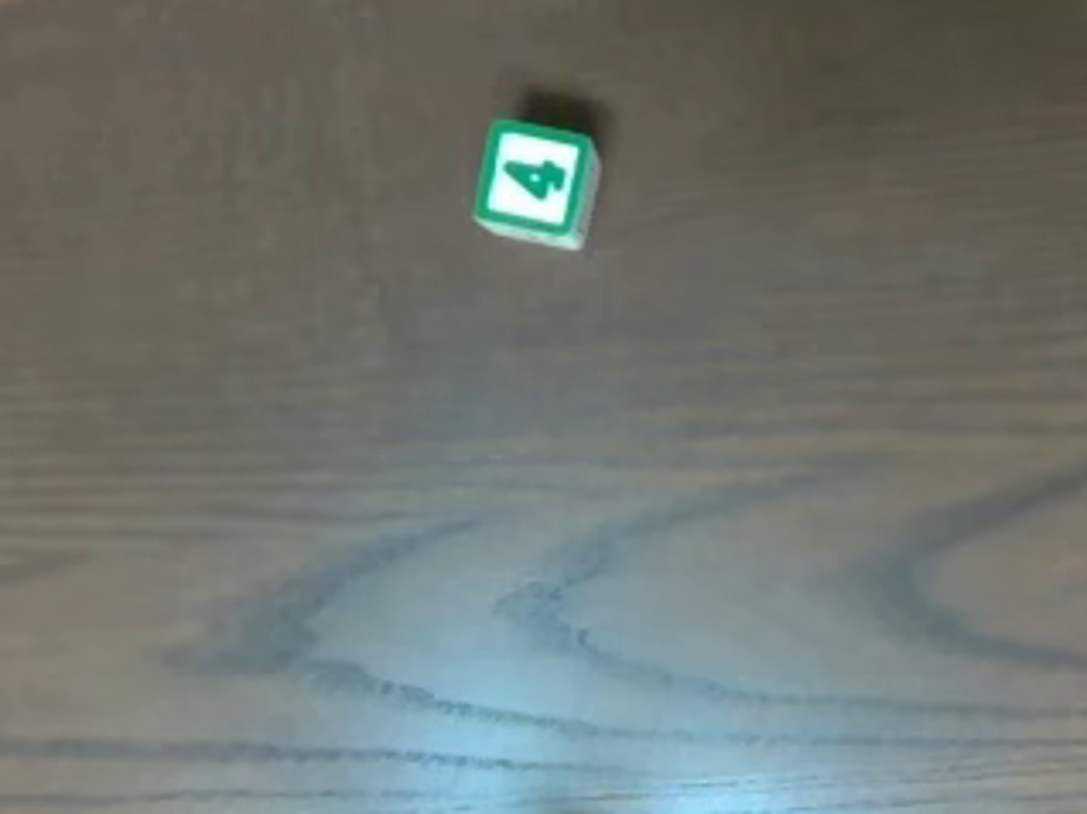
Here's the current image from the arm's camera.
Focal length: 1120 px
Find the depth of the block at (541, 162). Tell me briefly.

Close to 12.5 inches.

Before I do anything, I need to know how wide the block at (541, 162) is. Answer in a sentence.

My estimate is 1.3 inches.

